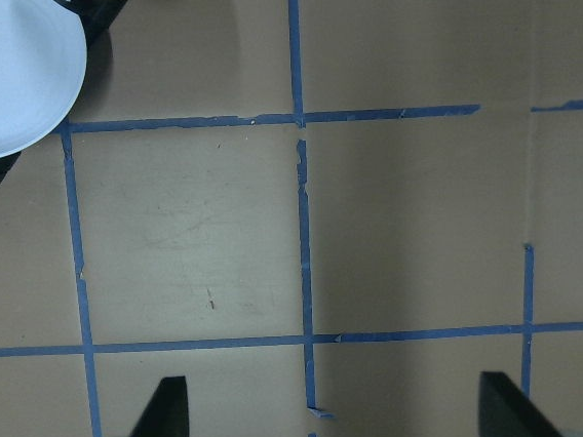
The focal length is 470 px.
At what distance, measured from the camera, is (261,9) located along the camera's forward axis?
1.526 feet

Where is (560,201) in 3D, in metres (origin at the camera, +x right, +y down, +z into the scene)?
(0.284, -0.018, 0.499)

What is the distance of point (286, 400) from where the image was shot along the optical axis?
531mm

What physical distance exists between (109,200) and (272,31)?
9.45 inches

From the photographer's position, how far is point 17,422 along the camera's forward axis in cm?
53.1

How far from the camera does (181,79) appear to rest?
1.559ft

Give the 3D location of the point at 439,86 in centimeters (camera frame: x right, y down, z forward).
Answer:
(15.0, -13.3, 47.8)

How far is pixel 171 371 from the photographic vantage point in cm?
52.4

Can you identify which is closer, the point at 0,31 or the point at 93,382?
the point at 0,31

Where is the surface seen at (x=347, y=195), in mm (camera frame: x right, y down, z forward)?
(58, -24, 495)

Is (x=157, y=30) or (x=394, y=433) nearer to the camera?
(x=157, y=30)

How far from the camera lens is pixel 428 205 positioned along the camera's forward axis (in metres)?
0.497

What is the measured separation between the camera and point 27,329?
20.23 inches

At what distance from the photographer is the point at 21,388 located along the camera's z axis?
525mm

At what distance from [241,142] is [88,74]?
6.54 inches

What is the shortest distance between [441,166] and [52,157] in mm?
400

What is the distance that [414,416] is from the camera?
0.535 meters

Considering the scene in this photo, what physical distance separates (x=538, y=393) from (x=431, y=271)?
0.626 feet

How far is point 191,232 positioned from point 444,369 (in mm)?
316

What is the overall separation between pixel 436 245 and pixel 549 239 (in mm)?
121
